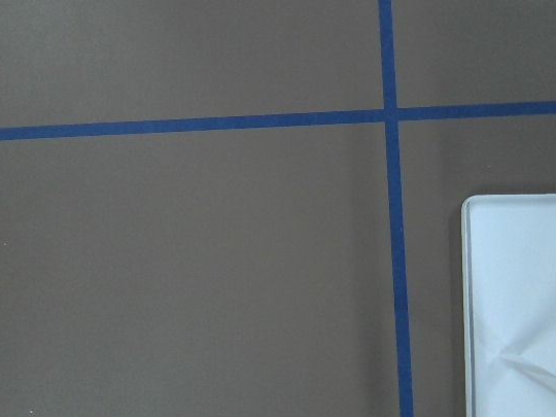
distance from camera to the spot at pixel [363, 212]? about 367 mm
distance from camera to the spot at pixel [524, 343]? about 356 mm
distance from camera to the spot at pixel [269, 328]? about 368 mm
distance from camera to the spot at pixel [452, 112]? about 366 mm
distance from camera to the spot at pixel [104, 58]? about 380 mm
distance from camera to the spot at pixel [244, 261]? about 370 mm
